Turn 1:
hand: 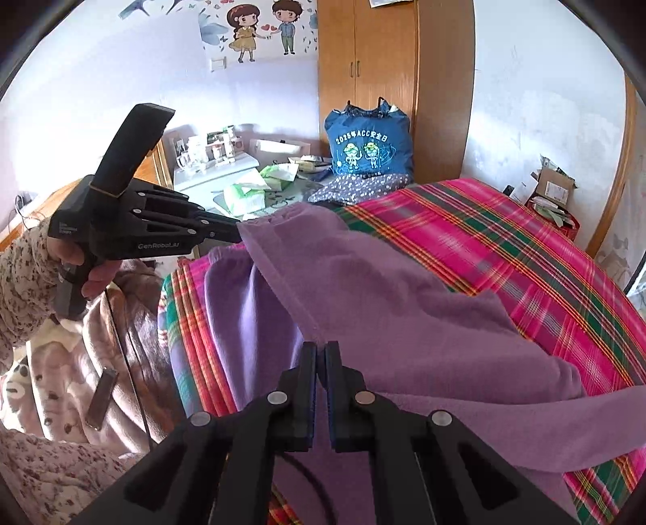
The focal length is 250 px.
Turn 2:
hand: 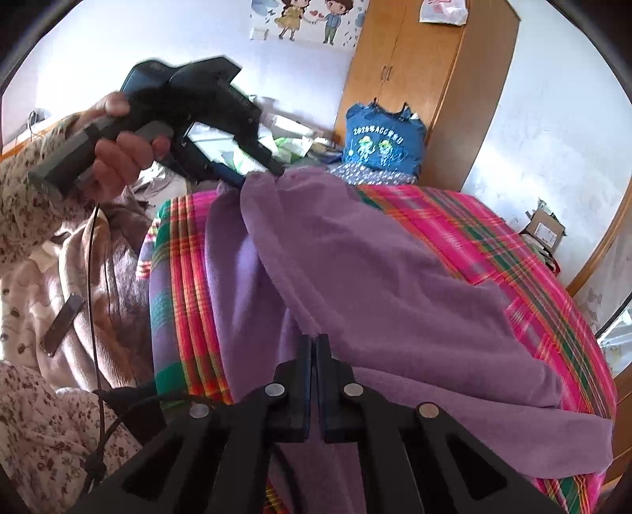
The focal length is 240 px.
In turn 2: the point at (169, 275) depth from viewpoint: 19.8 cm
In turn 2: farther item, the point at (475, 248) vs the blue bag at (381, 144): the blue bag at (381, 144)
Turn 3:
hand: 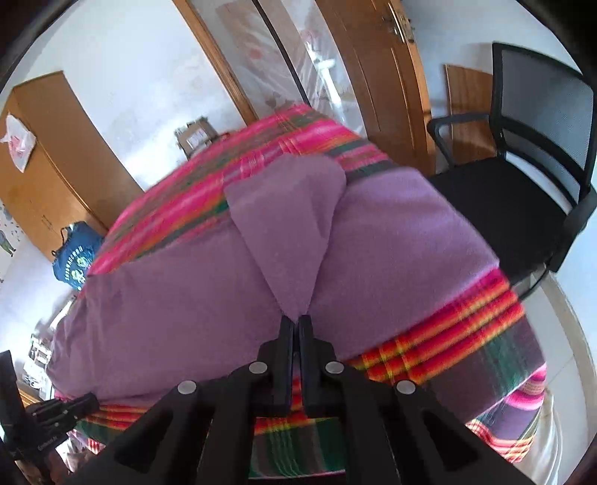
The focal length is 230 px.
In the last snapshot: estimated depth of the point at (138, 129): 109.3 cm
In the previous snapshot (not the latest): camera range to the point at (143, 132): 13.3 cm
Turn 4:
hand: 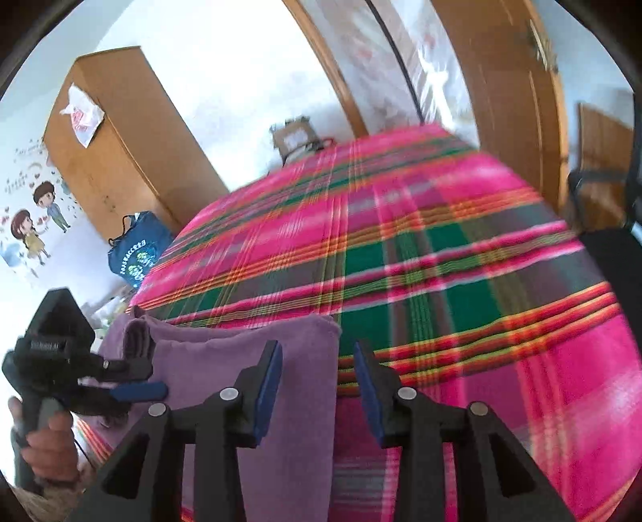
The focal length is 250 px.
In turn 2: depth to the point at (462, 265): 32.1 cm
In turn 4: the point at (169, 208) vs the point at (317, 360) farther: the point at (169, 208)
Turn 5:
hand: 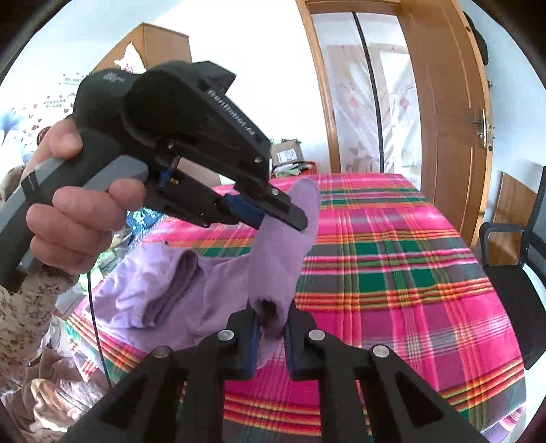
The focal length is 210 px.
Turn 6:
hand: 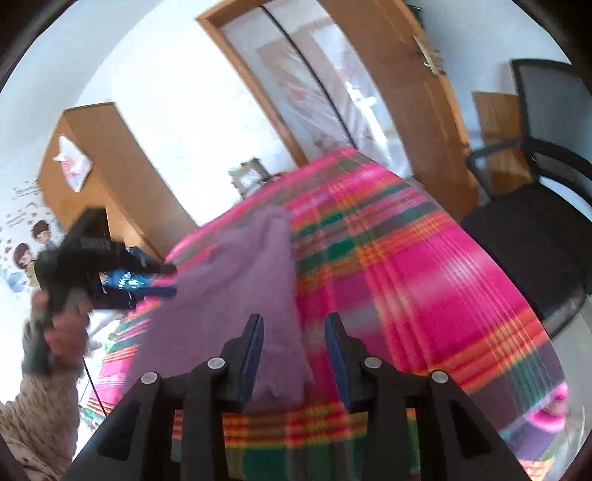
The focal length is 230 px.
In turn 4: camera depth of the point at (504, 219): 16.8 cm
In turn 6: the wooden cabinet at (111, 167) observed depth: 104.6 cm
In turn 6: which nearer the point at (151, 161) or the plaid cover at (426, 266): the plaid cover at (426, 266)
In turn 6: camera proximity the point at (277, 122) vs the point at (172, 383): the point at (172, 383)
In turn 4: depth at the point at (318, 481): 9.6 cm
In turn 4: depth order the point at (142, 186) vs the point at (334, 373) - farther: the point at (142, 186)
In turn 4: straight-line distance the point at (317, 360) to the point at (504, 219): 19.5 cm
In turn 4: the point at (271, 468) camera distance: 10.8 cm
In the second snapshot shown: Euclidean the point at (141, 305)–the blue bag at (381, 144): 83.2 cm
